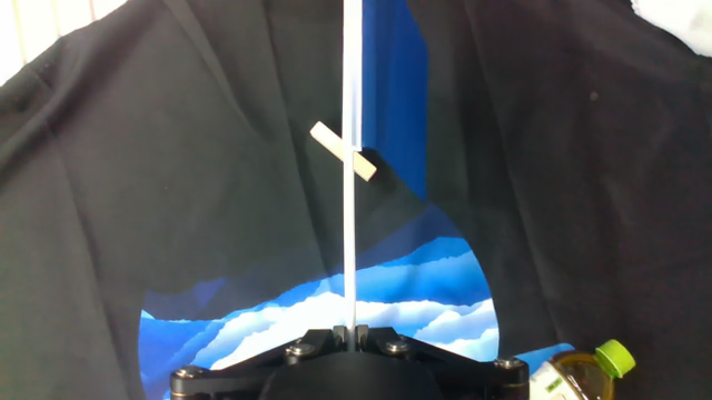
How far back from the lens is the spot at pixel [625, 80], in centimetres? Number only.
51.6
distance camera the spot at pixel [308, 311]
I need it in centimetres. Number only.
50.5
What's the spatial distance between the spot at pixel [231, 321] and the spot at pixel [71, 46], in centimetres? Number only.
32.5
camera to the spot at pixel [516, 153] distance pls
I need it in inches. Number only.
20.2
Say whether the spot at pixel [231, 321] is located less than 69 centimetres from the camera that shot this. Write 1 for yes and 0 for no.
1
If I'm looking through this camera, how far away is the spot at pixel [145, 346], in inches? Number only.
19.9
